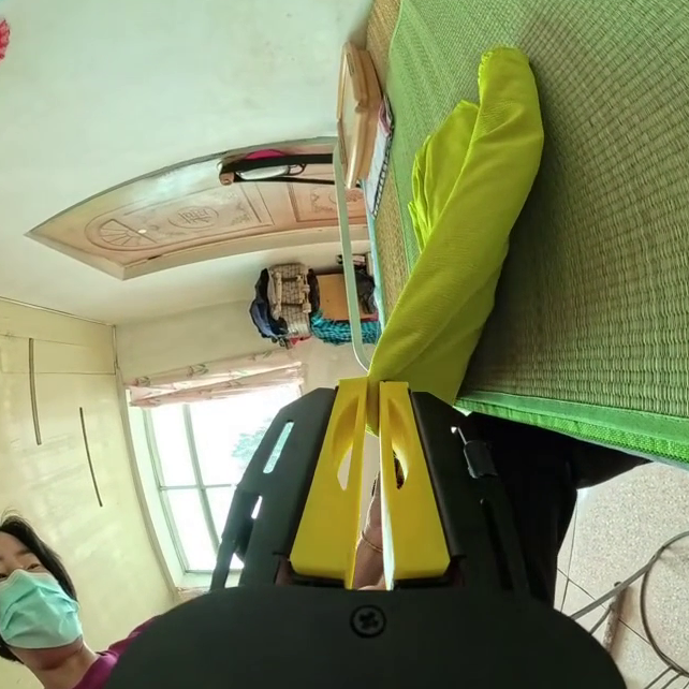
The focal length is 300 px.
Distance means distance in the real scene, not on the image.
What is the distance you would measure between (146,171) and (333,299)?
163.8 centimetres

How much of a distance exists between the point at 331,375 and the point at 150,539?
10.004 ft

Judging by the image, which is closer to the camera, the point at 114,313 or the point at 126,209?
the point at 126,209

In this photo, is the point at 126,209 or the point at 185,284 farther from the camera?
the point at 185,284

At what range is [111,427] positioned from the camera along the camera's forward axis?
2.647 meters

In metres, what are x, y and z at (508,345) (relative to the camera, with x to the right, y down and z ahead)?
(0.161, -0.003, 0.270)

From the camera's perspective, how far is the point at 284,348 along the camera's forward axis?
294.3 cm

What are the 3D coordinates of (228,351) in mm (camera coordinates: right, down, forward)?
(-1212, 49, 3005)

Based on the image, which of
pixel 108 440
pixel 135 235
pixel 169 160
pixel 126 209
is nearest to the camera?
pixel 169 160

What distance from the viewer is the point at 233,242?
6.720 feet

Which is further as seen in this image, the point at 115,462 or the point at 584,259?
the point at 115,462

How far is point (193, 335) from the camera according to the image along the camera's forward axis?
3016 mm

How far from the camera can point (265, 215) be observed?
1769 millimetres

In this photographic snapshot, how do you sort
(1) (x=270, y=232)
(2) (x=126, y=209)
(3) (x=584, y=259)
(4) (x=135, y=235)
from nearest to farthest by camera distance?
1. (3) (x=584, y=259)
2. (2) (x=126, y=209)
3. (4) (x=135, y=235)
4. (1) (x=270, y=232)

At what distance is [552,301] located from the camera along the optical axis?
8.06 inches

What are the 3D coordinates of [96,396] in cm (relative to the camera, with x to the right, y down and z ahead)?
(-263.1, 43.9, 250.5)

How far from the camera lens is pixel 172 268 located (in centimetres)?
205.2

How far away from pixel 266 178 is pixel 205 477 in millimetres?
3172

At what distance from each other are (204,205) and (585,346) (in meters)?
1.806

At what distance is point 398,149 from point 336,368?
254.5cm

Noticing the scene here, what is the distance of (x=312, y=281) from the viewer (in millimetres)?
2397

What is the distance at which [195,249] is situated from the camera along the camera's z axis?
6.678 feet

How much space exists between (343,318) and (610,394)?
229.8 centimetres
